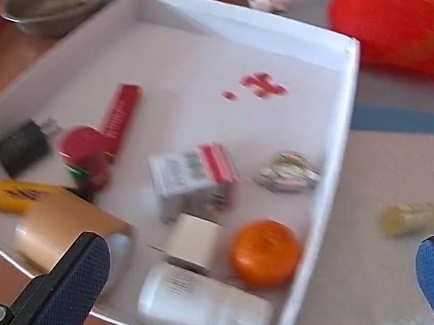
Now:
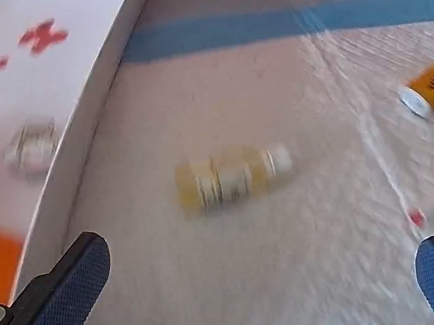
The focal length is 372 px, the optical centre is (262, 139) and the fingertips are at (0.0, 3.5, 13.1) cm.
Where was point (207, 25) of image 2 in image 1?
[389, 113]
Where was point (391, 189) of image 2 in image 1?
out of view
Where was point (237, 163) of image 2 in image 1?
[424, 210]
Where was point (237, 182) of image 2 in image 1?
[424, 222]
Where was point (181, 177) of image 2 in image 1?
[392, 212]
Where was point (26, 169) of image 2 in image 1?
[282, 184]
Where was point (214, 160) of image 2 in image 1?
[411, 206]
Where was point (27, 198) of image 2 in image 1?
[278, 204]
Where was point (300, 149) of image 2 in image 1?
out of view
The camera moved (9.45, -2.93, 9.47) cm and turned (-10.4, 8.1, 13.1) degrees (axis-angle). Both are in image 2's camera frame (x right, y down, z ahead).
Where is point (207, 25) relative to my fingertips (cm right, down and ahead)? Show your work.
Same point in image 1: (389, 113)
Lens distortion: too large to triangulate
Depth ~ 24.6 cm
Right of the camera ~ -3.8 cm
Down from the camera ~ -7.9 cm
Offset = (right, down, depth) - fingertips = (-3.8, -7.9, 24.6) - (0.0, 3.5, 13.1) = (-3.8, -11.4, 11.5) cm
Is that point where the fingertips would close? no
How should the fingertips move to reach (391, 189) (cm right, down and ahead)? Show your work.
Same point in image 1: out of view, so can't triangulate
Depth ~ 18.5 cm
Right of the camera ~ 6.8 cm
Down from the camera ~ 2.6 cm
Offset = (right, down, depth) - fingertips = (6.8, 2.6, 18.5) - (0.0, 3.5, 13.1) = (6.8, -0.9, 5.4) cm
Is that point where the fingertips would close? no
